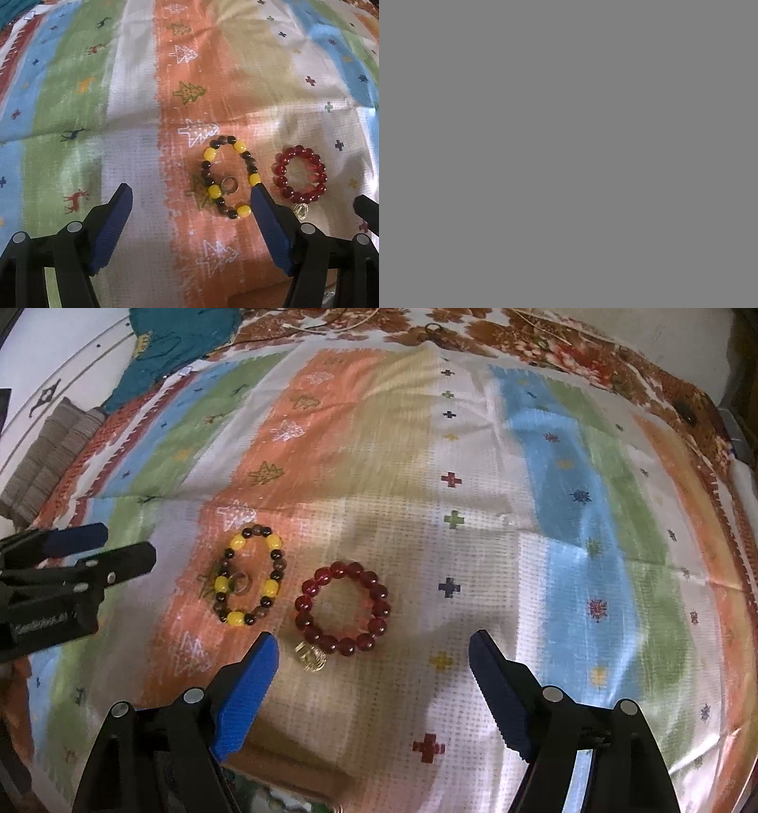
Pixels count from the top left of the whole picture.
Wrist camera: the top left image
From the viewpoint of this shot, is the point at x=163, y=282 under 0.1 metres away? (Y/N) N.
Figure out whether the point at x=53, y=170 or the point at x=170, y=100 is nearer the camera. The point at x=53, y=170.
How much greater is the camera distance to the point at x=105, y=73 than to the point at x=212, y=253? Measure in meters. Approximately 0.08 metres.
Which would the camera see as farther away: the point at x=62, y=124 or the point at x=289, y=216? The point at x=62, y=124.
